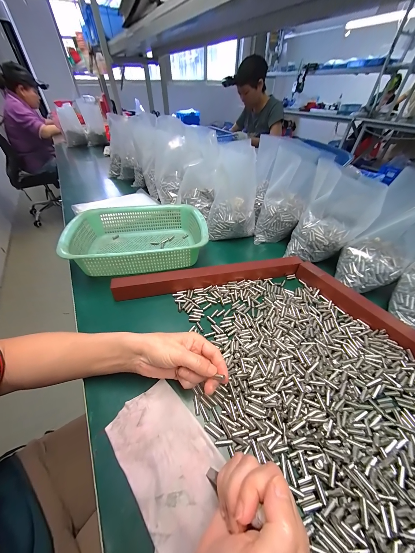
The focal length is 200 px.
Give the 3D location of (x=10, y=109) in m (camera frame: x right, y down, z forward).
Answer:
(-1.526, -1.292, 1.518)

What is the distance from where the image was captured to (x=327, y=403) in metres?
0.251

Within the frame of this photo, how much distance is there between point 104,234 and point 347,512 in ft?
2.088

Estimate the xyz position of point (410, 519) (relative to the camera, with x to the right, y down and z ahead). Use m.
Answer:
(0.187, 0.224, 0.181)

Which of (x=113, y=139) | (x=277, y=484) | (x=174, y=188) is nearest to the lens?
(x=277, y=484)

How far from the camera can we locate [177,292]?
1.313 ft

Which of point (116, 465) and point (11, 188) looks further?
point (11, 188)

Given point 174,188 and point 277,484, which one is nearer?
point 277,484

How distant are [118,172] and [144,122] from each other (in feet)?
0.798

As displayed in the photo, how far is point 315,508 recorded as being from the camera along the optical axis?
19.3 centimetres

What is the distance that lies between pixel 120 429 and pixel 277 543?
0.194 meters

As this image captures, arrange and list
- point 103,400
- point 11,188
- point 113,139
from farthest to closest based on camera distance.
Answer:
point 11,188 > point 113,139 > point 103,400

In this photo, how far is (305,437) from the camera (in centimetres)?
22.6

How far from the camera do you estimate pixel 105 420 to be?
0.799ft

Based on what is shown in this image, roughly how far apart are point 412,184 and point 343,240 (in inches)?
5.07

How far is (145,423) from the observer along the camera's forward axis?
9.48 inches

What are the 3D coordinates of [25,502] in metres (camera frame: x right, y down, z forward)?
(-0.262, 0.325, 0.282)

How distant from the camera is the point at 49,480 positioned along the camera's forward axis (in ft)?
1.034

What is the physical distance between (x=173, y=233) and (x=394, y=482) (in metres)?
0.573

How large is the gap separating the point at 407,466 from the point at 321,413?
82 mm

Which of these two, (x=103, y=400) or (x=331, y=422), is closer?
(x=331, y=422)

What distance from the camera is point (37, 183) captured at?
1870 mm

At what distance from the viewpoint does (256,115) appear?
1.357 meters
